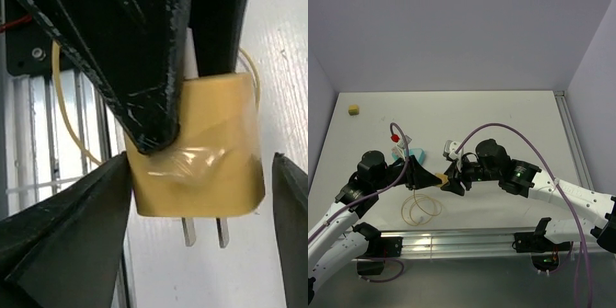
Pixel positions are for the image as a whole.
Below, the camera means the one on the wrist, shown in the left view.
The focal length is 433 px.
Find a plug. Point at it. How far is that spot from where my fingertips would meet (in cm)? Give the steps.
Where the fingertips would meet: at (200, 165), depth ≈ 14.9 cm
Plug: at (205, 125), depth ≈ 12.5 cm
Forward = object depth − fingertip depth = 12.5 − 14.9 = -2.4 cm
Right of the fingertips ≈ 0.2 cm
Down from the fingertips ≈ -1.5 cm
Distance = √(forward² + right² + down²) = √((-2.4)² + 0.2² + (-1.5)²) = 2.8 cm
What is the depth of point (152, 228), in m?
0.364
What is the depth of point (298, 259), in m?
0.099
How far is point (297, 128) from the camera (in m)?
0.377
